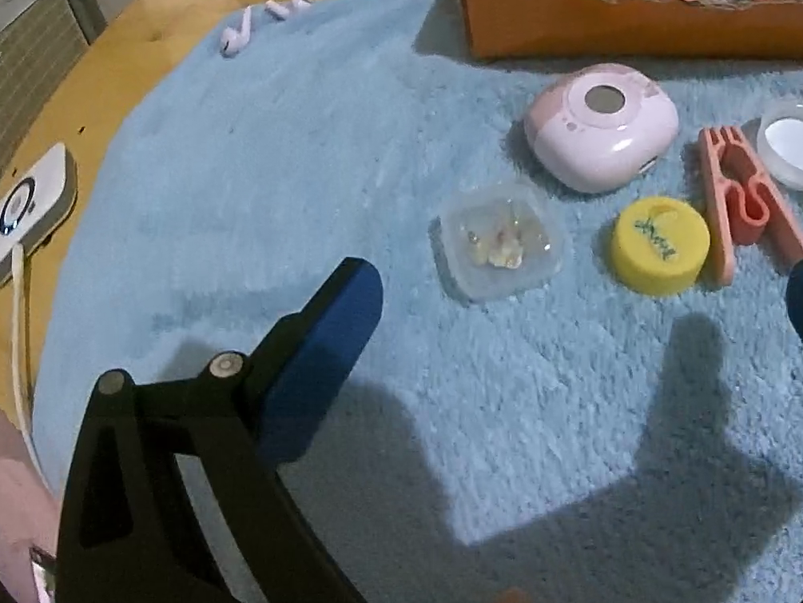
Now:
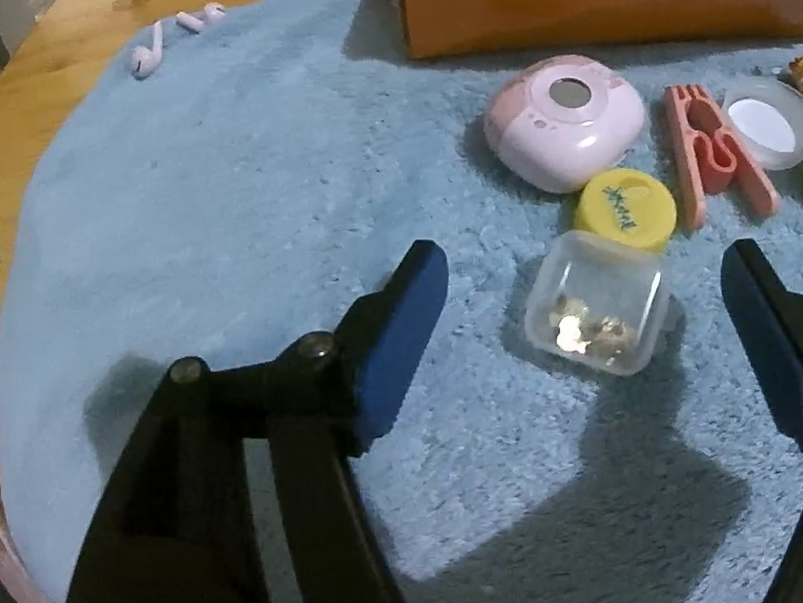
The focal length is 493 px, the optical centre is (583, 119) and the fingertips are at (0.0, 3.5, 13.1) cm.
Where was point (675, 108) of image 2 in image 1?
[708, 154]
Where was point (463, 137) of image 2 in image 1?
[508, 132]
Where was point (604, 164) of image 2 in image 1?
[631, 169]
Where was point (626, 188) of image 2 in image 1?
[659, 214]
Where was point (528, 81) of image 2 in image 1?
[567, 86]
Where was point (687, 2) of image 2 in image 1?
[741, 20]
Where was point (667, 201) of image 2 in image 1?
[700, 228]
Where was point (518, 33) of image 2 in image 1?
[574, 40]
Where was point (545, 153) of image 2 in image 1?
[573, 154]
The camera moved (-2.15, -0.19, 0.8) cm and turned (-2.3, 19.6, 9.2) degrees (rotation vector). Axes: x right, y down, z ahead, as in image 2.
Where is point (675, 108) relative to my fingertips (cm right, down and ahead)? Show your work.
Same point in image 1: (708, 154)
Lens distortion: too large to triangulate
Depth ≈ 16.6 cm
Right of the camera = (x - centre x) * depth / focal length = (675 - 583) * 16.6 / 493 = 3.1 cm
Down from the camera = (y - centre y) * depth / focal length = (108 - 119) * 16.6 / 493 = -0.4 cm
From the fingertips = (right, down, depth) - fingertips = (3.1, -0.4, 16.6) - (0.0, 3.5, 13.1) = (3.1, -3.9, 3.5) cm
Would the fingertips close on that exact spot? no
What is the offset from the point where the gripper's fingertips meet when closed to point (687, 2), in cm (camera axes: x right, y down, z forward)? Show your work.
Same point in image 1: (741, 20)
Lens distortion: too large to triangulate
Depth ≈ 18.6 cm
Right of the camera ≈ 4.1 cm
Down from the camera ≈ -4.6 cm
From the fingertips = (right, down, depth) - fingertips = (4.1, -4.6, 18.6) - (0.0, 3.5, 13.1) = (4.1, -8.1, 5.5) cm
Would the fingertips close on that exact spot? no
